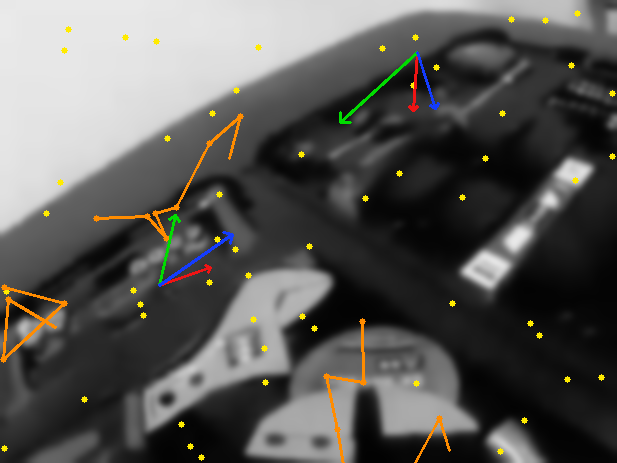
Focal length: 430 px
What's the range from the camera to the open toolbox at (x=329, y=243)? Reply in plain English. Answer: 0.196m.
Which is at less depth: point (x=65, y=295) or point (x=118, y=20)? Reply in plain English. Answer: Closer: point (x=65, y=295)
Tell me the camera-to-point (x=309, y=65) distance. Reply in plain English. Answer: Roughly 0.493m from the viewpoint.
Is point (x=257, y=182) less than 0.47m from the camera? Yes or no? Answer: Yes
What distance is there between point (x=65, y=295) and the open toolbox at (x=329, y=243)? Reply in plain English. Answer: Straight line: 0.165m.
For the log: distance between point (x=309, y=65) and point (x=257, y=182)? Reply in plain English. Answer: It comes to 0.297m.
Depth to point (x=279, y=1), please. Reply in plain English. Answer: Roughly 0.496m from the viewpoint.
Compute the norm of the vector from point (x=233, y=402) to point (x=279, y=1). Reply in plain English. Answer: 0.502m or so.
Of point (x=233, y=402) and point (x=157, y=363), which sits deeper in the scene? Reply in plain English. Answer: Point (x=157, y=363) sits farther back.
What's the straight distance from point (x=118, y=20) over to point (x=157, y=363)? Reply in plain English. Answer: That's roughly 0.397m.
